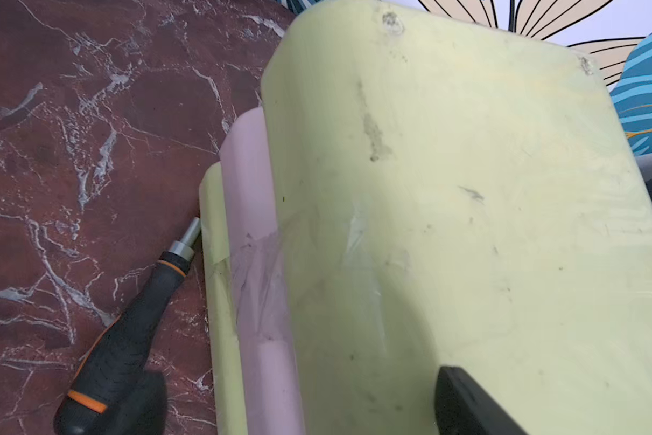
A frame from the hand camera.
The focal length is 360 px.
<question>Find: distance between gripper tips and the black screwdriver.</question>
<answer>19.3 centimetres.</answer>
